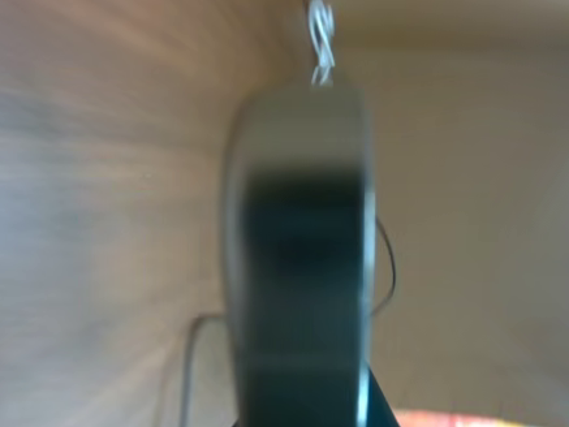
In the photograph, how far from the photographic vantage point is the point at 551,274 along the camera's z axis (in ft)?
2.671

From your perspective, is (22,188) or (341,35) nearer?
(22,188)

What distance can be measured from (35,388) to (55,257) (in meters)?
0.059

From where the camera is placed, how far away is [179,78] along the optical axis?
29.5 cm

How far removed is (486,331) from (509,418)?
0.688ft

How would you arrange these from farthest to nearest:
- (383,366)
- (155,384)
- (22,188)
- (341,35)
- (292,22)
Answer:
(383,366)
(341,35)
(292,22)
(155,384)
(22,188)

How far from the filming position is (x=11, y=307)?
18.1 cm

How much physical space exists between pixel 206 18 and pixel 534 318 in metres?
0.855

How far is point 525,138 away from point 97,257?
0.821 metres

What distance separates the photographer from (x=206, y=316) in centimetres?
37.2

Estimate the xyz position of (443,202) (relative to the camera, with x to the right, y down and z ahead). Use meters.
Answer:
(0.328, -0.023, 0.844)

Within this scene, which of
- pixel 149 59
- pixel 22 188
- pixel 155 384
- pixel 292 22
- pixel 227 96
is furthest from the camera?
pixel 292 22

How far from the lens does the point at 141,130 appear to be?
0.258 metres

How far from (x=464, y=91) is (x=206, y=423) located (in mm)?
734

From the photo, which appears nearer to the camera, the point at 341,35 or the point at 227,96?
the point at 227,96

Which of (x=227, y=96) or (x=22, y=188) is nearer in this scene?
(x=22, y=188)

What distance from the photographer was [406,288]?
2.902 feet

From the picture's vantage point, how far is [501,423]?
0.878m

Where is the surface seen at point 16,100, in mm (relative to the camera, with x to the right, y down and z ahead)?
(-104, -44, 175)

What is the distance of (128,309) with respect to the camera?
0.259m

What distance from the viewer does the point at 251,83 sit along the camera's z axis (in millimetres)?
437

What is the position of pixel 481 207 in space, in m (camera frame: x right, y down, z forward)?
(0.402, -0.012, 0.828)

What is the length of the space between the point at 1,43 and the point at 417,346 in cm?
90.4
